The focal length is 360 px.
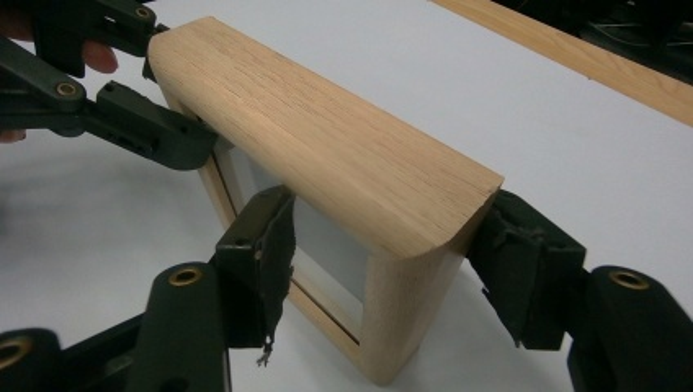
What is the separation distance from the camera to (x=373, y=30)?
368 mm

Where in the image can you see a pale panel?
[327, 237]

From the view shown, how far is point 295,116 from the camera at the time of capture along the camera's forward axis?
8.7cm

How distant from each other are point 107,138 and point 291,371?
0.125 metres

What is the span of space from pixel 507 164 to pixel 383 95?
0.374 ft

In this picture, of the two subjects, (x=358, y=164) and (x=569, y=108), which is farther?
(x=569, y=108)

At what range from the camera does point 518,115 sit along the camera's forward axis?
27.8cm

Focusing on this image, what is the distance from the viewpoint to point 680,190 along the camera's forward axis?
0.227m

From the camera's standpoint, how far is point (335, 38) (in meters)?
0.358

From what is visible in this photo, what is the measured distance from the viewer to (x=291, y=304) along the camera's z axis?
18.5 cm

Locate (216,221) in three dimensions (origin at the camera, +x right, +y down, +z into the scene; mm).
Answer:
(-80, 16, 219)

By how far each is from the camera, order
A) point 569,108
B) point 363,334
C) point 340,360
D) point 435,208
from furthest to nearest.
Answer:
1. point 569,108
2. point 340,360
3. point 363,334
4. point 435,208

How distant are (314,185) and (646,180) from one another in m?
0.258

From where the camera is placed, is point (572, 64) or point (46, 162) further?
point (572, 64)

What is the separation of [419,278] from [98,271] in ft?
0.662

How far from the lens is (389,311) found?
85mm

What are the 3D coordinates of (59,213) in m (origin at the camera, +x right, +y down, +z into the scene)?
(-0.183, 0.011, 0.226)

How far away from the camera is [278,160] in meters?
0.082
